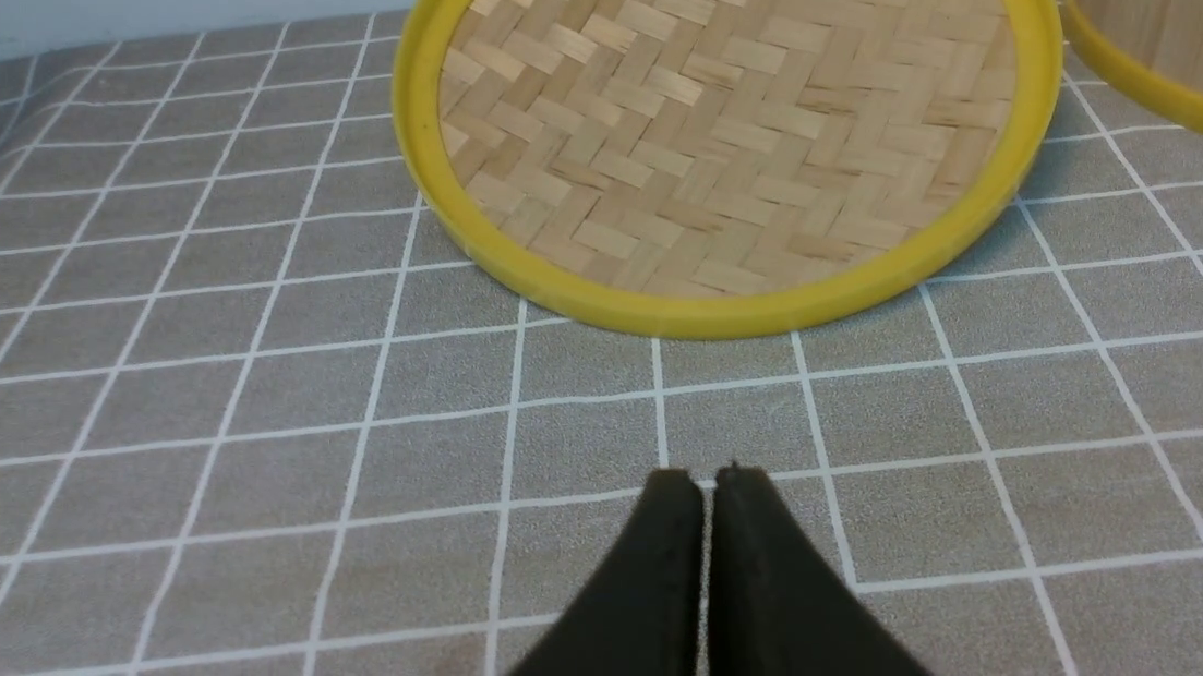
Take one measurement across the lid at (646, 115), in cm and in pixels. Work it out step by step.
True span: about 24.6 cm
Endpoints: (394, 115), (1050, 115)
Span in pixels = 1050 - 394 = 656 px
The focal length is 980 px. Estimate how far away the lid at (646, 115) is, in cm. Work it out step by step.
Depth = focal length * true span / span in pixels = 980 * 24.6 / 656 = 36.8 cm
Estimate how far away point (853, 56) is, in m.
0.393
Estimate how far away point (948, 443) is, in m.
0.290
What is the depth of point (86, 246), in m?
0.395
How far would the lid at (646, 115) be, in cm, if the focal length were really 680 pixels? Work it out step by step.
Depth = focal length * true span / span in pixels = 680 * 24.6 / 656 = 25.5 cm
